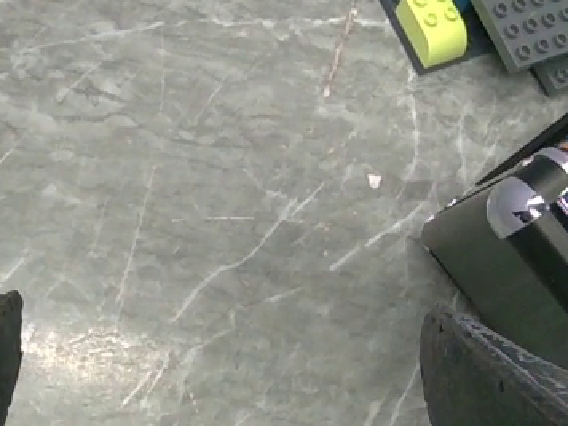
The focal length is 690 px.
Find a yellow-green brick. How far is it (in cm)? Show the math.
Position in the image: (425, 11)
Edges: (408, 38), (458, 13)
Span in the image = √((458 − 408)² + (38 − 13)²) = 56 px
Physical span ≈ 3.7 cm
Depth = focal length × physical span / span in the image = 690 × 3.7 / 56 = 45.6 cm
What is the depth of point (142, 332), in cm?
40.3
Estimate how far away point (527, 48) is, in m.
0.441
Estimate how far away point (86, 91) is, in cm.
43.7
